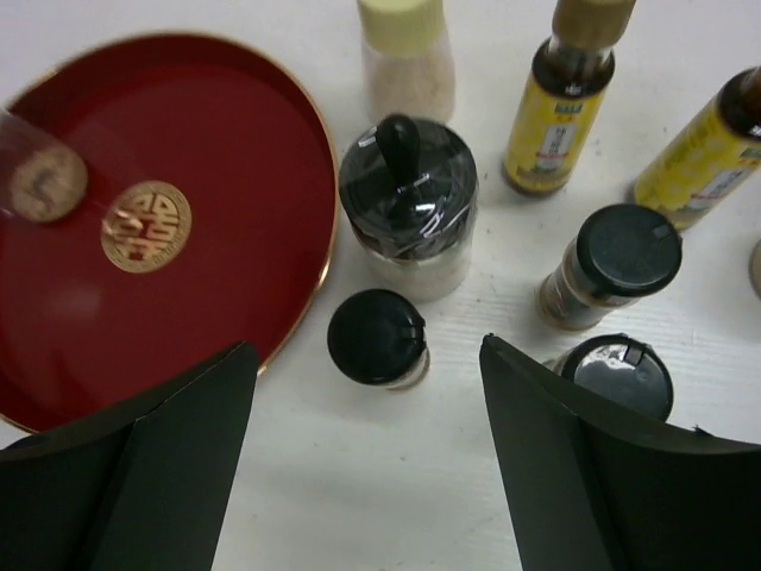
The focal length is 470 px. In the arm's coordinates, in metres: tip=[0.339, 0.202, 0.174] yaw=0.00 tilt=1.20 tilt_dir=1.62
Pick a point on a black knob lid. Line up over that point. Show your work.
Black knob lid: pixel (376, 330)
Where the gripper would land: (387, 370)
Gap right in the image ≈ -0.004 m
Gap up in the image ≈ 0.017 m
Image right, in the arm's axes = (cos(yaw), sin(yaw)) = (cos(0.00), sin(0.00)) = (1.000, 0.000)
Image up, in the arm's axes = (-sin(yaw), cos(yaw)) = (0.000, 1.000)
Move = gap right × image right + gap up × image up = -0.004 × (1.000, 0.000) + 0.017 × (0.000, 1.000) = (-0.004, 0.017) m
New position = tip + move = (0.339, 0.202) + (-0.004, 0.017) = (0.335, 0.219) m
Distance to move = √((-0.004)² + 0.017²) = 0.017 m
Lined up already (within 0.02 m)? 0.017 < 0.02, so yes
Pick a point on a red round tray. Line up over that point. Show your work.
Red round tray: pixel (194, 113)
Where the gripper would land: (387, 370)
Gap right in the image ≈ -0.160 m
Gap up in the image ≈ 0.218 m
Image right, in the arm's axes = (cos(yaw), sin(yaw)) = (cos(0.00), sin(0.00)) = (1.000, 0.000)
Image up, in the arm's axes = (-sin(yaw), cos(yaw)) = (0.000, 1.000)
Move = gap right × image right + gap up × image up = -0.160 × (1.000, 0.000) + 0.218 × (0.000, 1.000) = (-0.160, 0.218) m
New position = tip + move = (0.339, 0.202) + (-0.160, 0.218) = (0.179, 0.420) m
Distance to move = √((-0.160)² + 0.218²) = 0.270 m
Lined up already (within 0.02 m)? 0.270 ≥ 0.02, so no
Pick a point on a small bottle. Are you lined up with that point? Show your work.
Small bottle: pixel (574, 64)
Where the gripper would land: (387, 370)
Gap right in the image ≈ 0.087 m
Gap up in the image ≈ 0.124 m
Image right, in the arm's axes = (cos(yaw), sin(yaw)) = (cos(0.00), sin(0.00)) = (1.000, 0.000)
Image up, in the arm's axes = (-sin(yaw), cos(yaw)) = (0.000, 1.000)
Move = gap right × image right + gap up × image up = 0.087 × (1.000, 0.000) + 0.124 × (0.000, 1.000) = (0.087, 0.124) m
New position = tip + move = (0.339, 0.202) + (0.087, 0.124) = (0.426, 0.326) m
Distance to move = √(0.087² + 0.124²) = 0.151 m
Lined up (within 0.02 m)? 0.151 ≥ 0.02, so no
